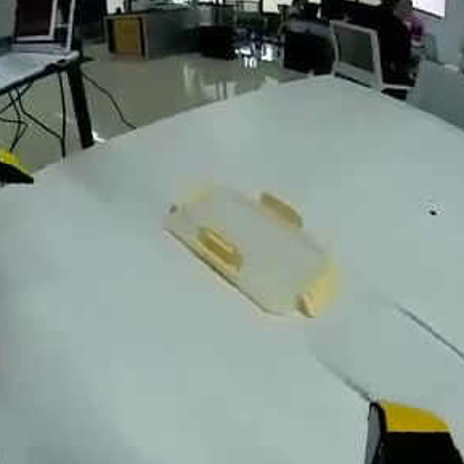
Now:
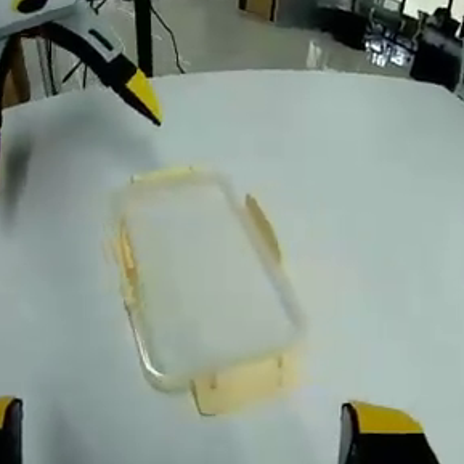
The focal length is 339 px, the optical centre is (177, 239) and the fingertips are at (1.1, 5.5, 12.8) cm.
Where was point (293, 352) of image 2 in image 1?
[332, 267]
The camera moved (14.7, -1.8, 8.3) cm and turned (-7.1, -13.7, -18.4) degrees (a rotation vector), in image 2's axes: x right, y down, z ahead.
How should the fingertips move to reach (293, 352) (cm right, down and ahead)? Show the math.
Same point in image 1: (332, 267)
Lens distortion: too large to triangulate
Depth ≈ 20.0 cm
Right of the camera ≈ 7.4 cm
Down from the camera ≈ 7.2 cm
Offset = (right, down, depth) - fingertips = (7.4, 7.2, 20.0) - (1.1, 5.5, 12.8) = (6.3, 1.7, 7.2) cm
Between the fingers? no
